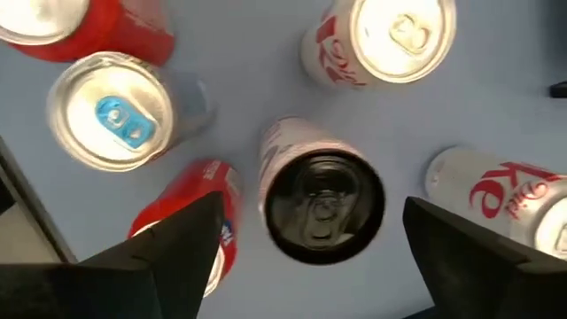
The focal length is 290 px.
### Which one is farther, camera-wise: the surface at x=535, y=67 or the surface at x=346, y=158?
surface at x=535, y=67

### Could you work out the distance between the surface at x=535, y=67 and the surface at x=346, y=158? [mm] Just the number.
286

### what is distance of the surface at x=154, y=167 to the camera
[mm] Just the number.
262

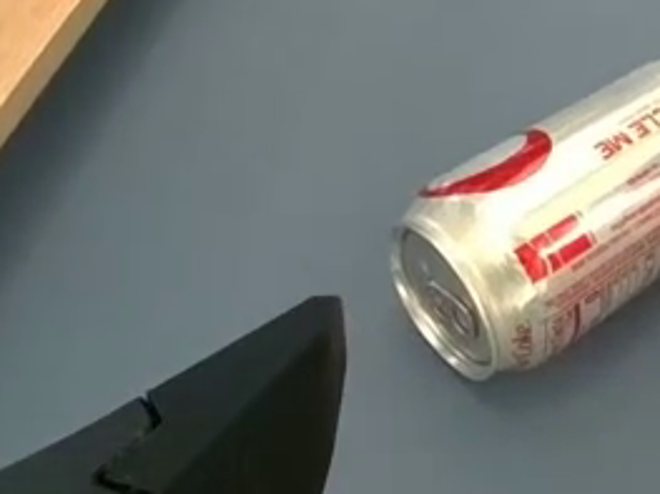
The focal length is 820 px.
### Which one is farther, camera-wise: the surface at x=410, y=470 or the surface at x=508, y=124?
surface at x=508, y=124

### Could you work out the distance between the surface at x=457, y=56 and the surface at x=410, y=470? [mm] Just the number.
184

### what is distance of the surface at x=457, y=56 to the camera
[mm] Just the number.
349

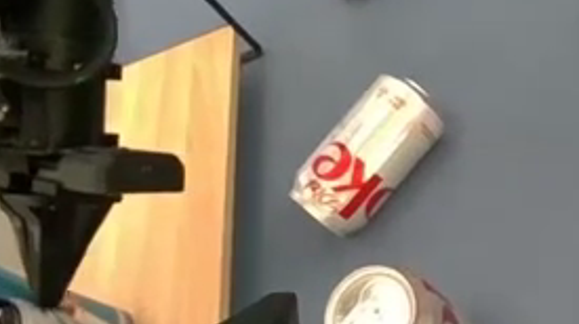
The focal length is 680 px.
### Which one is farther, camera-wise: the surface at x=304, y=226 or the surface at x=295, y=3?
surface at x=295, y=3

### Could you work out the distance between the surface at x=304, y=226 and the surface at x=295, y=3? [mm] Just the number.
250

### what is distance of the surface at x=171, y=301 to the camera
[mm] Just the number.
528

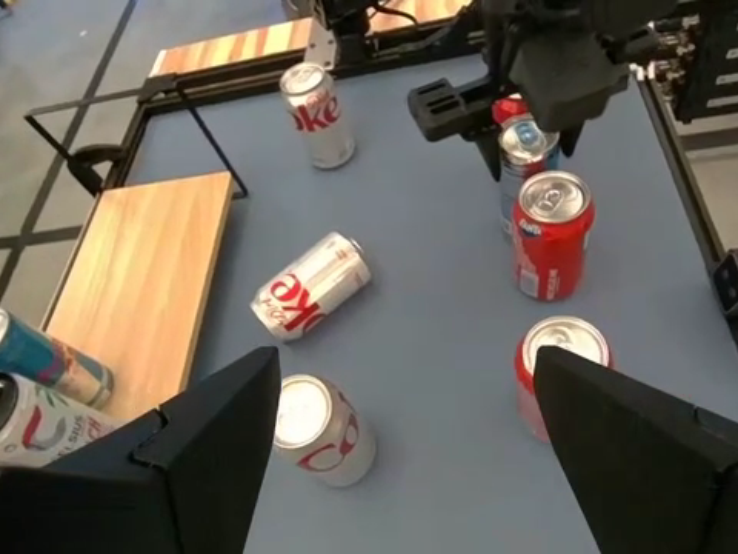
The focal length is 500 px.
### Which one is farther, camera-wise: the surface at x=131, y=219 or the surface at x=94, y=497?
surface at x=131, y=219

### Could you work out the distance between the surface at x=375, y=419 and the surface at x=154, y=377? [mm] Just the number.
223

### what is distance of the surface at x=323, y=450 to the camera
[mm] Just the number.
350

